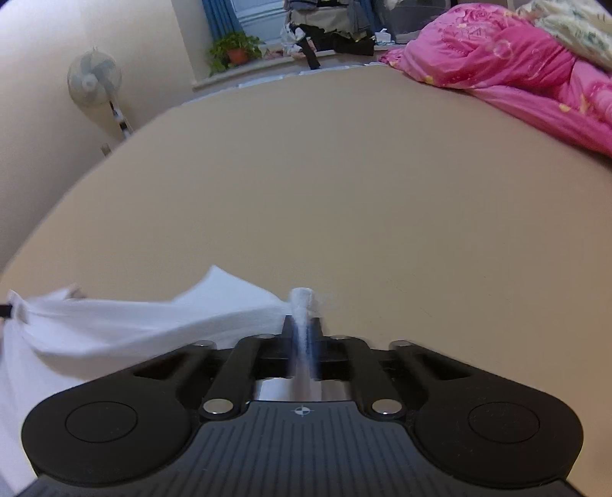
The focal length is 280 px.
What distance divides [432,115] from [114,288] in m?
0.670

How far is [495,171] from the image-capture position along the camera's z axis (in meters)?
0.353

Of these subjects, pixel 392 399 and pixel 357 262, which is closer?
pixel 392 399

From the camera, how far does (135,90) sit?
1.633 m

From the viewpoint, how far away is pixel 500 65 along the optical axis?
518 millimetres

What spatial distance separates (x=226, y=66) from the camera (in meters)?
1.847

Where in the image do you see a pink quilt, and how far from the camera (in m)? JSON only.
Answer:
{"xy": [516, 77], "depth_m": 0.500}

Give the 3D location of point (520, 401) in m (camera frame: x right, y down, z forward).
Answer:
(0.052, 0.036, 0.050)

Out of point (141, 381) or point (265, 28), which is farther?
point (265, 28)

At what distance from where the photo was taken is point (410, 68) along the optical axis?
0.844 m

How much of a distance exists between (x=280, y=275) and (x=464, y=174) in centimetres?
29.4

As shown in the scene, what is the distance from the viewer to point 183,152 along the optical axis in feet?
2.049

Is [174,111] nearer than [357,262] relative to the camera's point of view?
No

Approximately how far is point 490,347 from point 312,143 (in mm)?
439

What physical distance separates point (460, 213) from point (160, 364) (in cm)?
32.7

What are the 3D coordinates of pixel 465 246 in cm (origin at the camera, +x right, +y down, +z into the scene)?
(15.8, -1.1, 26.5)

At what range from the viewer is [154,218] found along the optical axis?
0.411 metres

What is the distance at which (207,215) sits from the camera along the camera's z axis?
0.382 m
